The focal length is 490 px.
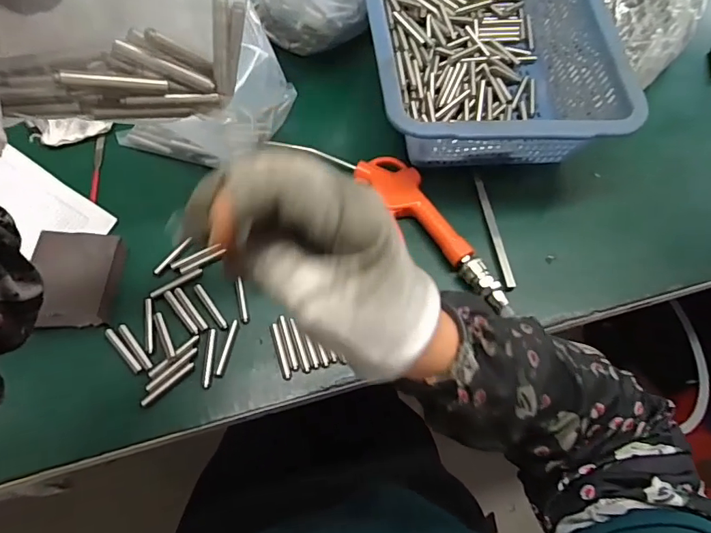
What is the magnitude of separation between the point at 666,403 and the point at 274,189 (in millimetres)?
277

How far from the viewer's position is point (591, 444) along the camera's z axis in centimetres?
26.9

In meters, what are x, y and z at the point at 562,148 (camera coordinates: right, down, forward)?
(0.202, -0.116, 0.476)

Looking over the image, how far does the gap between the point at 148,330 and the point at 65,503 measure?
0.466 m

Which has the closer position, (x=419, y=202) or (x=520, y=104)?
(x=419, y=202)

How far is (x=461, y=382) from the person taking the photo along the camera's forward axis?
0.228m

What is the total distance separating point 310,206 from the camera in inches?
6.64

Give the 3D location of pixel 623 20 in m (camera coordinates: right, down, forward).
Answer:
(0.314, -0.289, 0.572)

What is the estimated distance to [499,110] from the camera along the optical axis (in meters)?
0.536

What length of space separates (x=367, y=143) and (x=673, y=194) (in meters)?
0.365

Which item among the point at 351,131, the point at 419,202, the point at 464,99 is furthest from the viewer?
the point at 351,131

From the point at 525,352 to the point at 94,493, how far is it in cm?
68.7

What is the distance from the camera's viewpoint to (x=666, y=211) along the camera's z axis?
1.788ft

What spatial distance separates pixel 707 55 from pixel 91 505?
101.8 centimetres

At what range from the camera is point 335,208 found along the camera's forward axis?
0.172 metres

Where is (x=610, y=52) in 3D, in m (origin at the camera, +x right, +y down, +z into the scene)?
(0.240, -0.202, 0.459)

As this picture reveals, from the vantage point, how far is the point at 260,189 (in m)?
0.165

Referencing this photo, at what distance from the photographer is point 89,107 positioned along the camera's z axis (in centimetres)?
24.5

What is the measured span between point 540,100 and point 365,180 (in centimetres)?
24.1

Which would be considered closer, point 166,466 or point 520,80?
point 520,80

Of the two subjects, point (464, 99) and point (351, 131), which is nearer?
point (464, 99)

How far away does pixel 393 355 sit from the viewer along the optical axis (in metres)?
0.202

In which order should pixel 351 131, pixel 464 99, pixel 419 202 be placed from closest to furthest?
pixel 419 202 → pixel 464 99 → pixel 351 131
